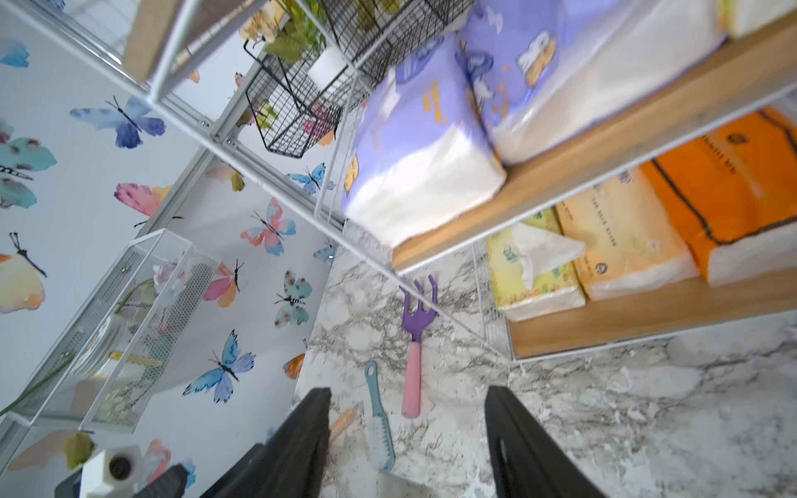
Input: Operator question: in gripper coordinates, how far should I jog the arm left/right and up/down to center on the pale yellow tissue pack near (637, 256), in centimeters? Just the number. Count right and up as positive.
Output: [23.3, -4.3]
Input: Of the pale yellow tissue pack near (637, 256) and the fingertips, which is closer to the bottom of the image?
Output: the fingertips
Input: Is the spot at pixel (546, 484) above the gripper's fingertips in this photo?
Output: no
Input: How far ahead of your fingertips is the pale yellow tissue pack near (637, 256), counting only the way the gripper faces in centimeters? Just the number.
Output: 18.2
